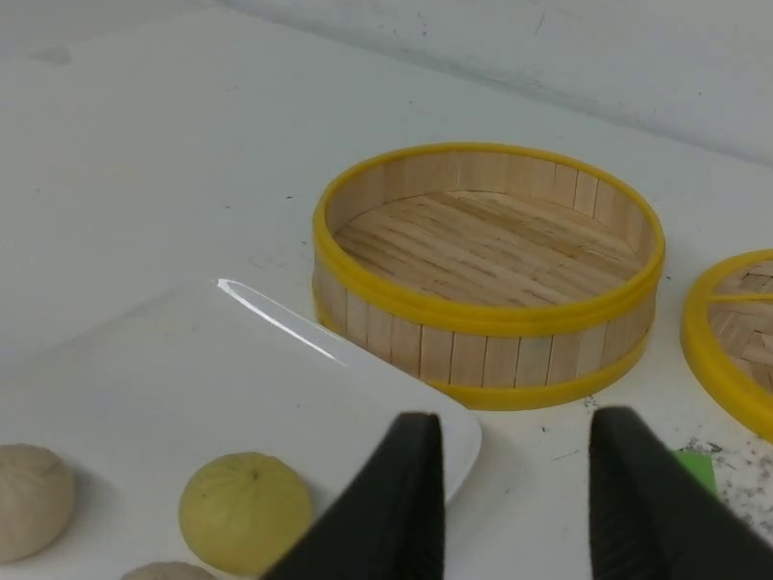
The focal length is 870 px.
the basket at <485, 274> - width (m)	0.204
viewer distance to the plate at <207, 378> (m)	0.488
